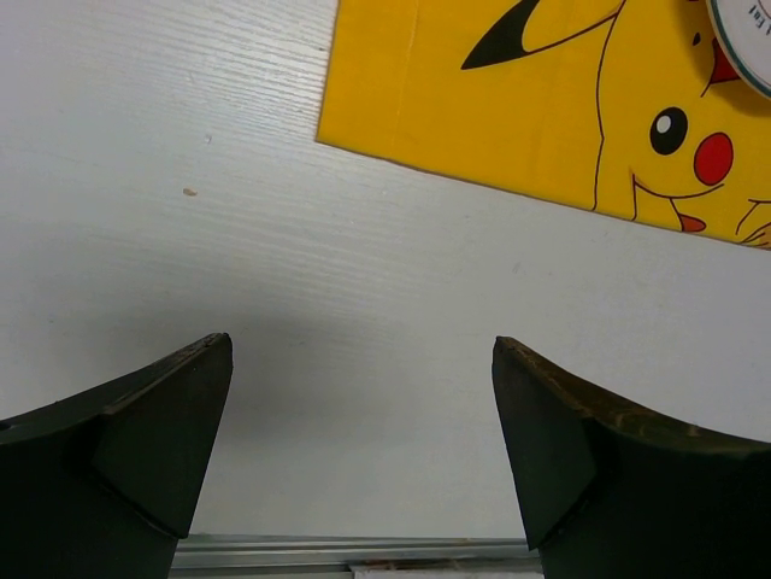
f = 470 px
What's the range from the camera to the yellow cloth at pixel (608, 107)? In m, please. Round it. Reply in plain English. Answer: 0.29 m from the camera.
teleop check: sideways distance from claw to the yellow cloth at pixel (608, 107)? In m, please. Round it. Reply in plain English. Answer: 0.15 m to the right.
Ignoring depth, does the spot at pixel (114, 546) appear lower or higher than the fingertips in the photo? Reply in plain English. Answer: In the photo, the spot at pixel (114, 546) appears lower than the fingertips.
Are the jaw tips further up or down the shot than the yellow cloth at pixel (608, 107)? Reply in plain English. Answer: The jaw tips are further down in the shot.
